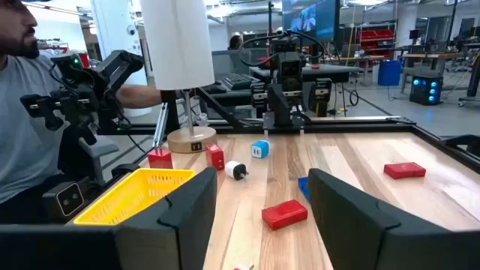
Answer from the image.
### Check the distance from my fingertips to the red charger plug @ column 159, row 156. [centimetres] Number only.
43.7

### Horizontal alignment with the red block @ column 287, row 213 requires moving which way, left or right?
right

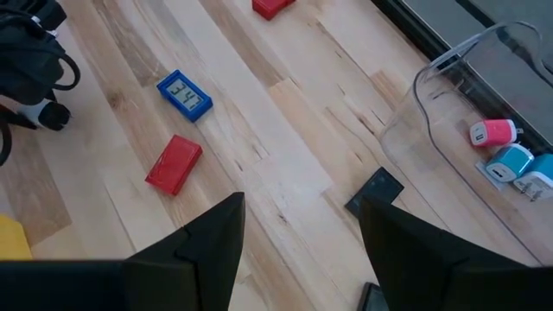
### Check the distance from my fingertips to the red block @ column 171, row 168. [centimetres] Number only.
23.3

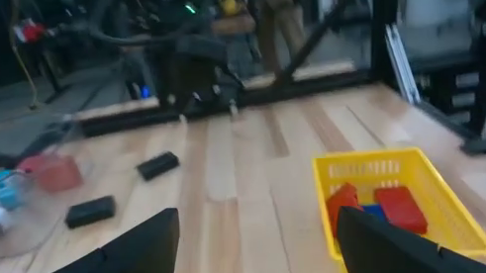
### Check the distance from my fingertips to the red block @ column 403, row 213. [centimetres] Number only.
26.4

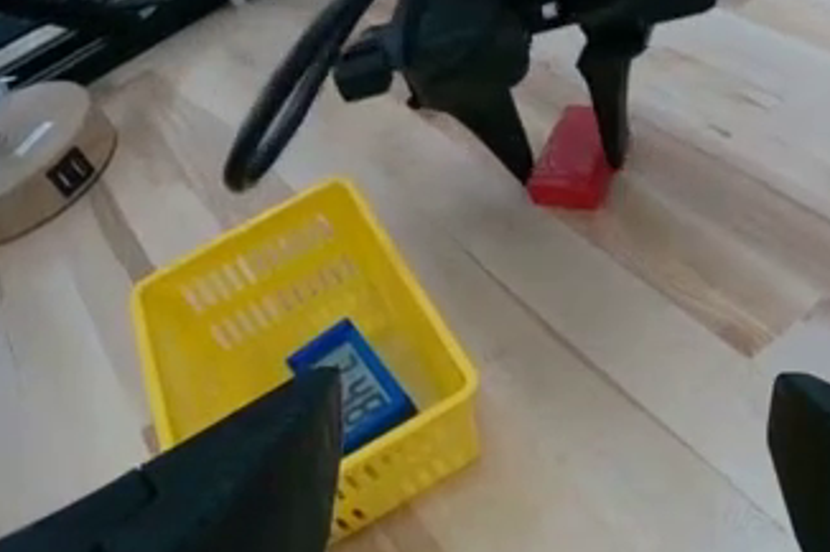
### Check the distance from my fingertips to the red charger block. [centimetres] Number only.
30.4

